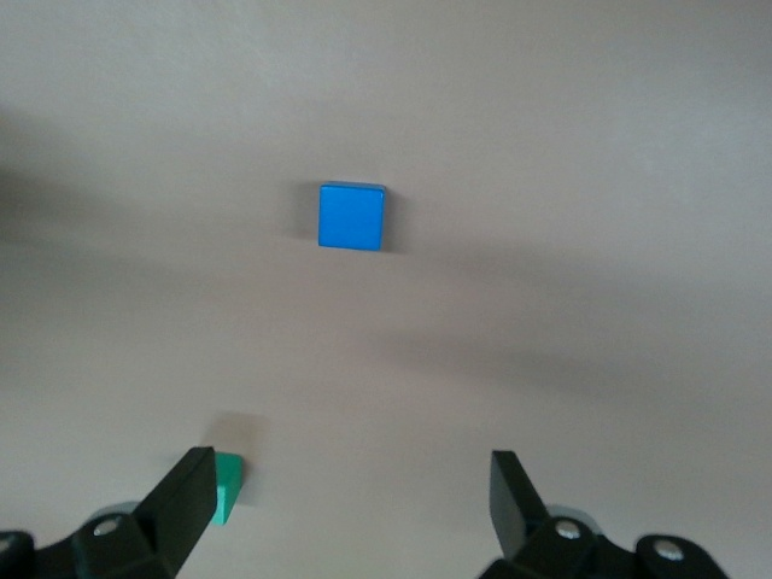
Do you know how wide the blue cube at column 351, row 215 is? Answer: 5.0cm
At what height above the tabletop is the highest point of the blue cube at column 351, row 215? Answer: 4.9cm
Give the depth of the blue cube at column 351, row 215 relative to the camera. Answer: 37.1cm
